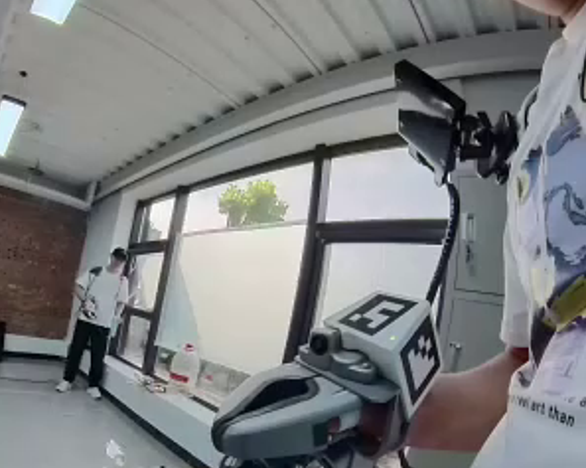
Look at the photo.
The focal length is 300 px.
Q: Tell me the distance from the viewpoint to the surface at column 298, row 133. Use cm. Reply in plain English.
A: The camera is separated from the surface at column 298, row 133 by 240.1 centimetres.
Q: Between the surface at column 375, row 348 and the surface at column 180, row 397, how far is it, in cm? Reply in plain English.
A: Measured point to point, the surface at column 180, row 397 and the surface at column 375, row 348 are 259.1 centimetres apart.
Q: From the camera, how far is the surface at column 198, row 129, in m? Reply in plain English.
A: From the viewpoint of this photo, the surface at column 198, row 129 is 2.821 metres away.
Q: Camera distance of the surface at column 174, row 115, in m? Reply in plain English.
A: In this image, the depth of the surface at column 174, row 115 is roughly 2.655 metres.
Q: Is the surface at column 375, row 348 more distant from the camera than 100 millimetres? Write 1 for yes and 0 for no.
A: 1
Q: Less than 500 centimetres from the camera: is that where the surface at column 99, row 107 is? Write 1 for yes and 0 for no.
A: 1
